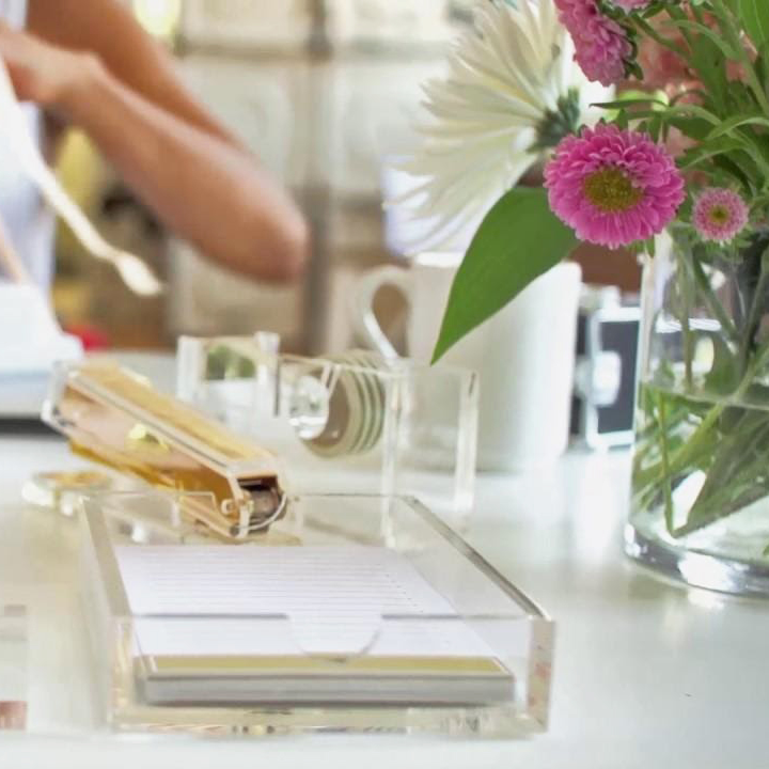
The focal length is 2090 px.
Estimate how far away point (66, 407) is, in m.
1.02
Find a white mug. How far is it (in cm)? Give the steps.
Location: (491, 351)
Edge pixels: (377, 267), (568, 418)
Apparent size = √((568 − 377)² + (418 − 267)²) = 243 px
Physical size ≈ 12.7 cm
Depth = focal length × physical size / apparent size = 2090 × 12.7 / 243 = 109.2 cm
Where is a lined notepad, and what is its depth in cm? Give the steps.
Location: (299, 628)
Edge pixels: (129, 603), (509, 675)
Apparent size = √((509 − 129)² + (675 − 603)²) = 387 px
Physical size ≈ 13.9 cm
Depth = focal length × physical size / apparent size = 2090 × 13.9 / 387 = 75.1 cm
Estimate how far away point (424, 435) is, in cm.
106.1
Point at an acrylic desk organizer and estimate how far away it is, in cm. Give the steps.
Location: (334, 627)
Edge pixels: (84, 598), (552, 652)
Apparent size = √((552 − 84)² + (652 − 598)²) = 471 px
Physical size ≈ 17.0 cm
Depth = focal length × physical size / apparent size = 2090 × 17.0 / 471 = 75.4 cm
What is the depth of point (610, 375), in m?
1.16
